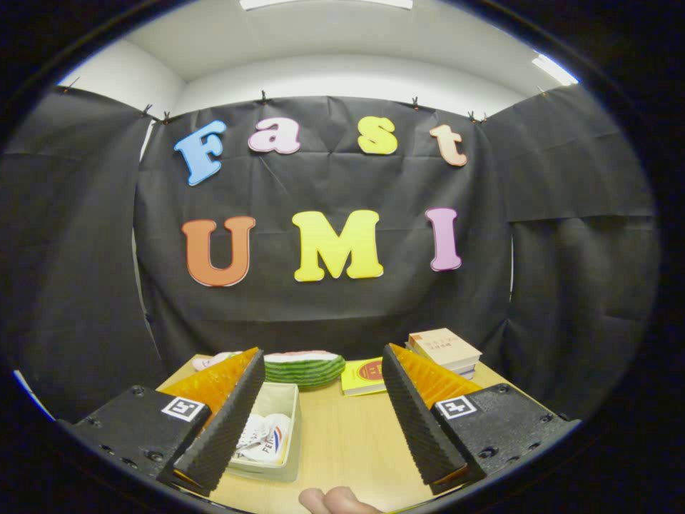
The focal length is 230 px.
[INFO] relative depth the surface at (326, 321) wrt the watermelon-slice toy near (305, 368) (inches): 11.6
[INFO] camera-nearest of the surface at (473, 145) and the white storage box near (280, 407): white storage box near (280, 407)
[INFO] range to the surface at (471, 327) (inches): 37.9
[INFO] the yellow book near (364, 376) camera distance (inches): 25.4
